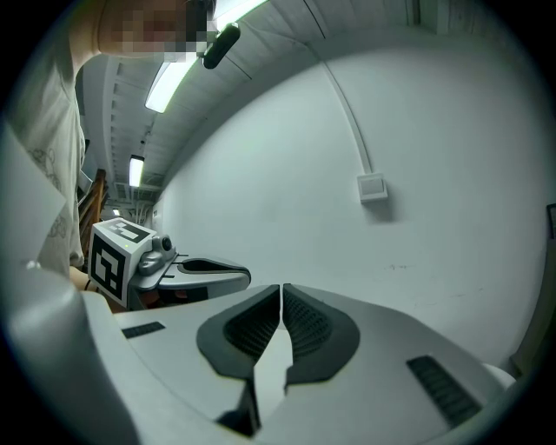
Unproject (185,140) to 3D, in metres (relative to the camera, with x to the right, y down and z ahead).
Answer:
(-1.314, -1.130, 1.447)

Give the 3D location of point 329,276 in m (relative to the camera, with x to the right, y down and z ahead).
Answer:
(0.184, 0.204, 0.440)

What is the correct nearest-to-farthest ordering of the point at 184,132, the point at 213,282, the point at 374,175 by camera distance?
the point at 213,282, the point at 374,175, the point at 184,132

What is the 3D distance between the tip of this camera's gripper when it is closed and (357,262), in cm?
40.2

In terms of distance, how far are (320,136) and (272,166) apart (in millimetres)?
256

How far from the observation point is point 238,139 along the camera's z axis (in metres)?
0.775

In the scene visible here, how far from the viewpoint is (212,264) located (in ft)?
0.557

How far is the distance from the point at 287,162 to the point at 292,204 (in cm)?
19.3

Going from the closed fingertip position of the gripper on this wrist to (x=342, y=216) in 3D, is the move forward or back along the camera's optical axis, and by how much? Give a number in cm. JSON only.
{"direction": "forward", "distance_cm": 32.1}

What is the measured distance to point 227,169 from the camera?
2.687ft

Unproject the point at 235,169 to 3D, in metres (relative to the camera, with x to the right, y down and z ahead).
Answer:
(-0.267, -0.315, 0.763)

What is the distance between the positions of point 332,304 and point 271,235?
1.732ft

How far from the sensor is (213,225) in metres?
0.875

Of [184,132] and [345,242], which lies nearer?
[345,242]

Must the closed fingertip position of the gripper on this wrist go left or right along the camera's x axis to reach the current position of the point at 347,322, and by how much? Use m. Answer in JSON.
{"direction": "right", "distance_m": 0.039}

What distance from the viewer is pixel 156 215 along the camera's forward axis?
7.545 feet

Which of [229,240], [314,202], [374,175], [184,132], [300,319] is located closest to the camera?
[300,319]

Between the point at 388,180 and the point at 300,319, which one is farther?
the point at 388,180

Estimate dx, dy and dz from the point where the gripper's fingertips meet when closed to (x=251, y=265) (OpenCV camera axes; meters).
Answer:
(-0.136, 0.179, 0.547)

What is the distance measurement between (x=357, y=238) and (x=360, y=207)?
4.12 inches

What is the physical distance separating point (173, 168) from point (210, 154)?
143.8cm

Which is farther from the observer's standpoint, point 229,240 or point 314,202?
point 229,240

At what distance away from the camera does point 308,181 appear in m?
0.501

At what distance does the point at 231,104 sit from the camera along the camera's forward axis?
896 millimetres

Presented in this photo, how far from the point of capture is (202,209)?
38.59 inches

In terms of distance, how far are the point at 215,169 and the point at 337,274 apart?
3.381 ft

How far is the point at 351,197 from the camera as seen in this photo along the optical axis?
0.412 meters
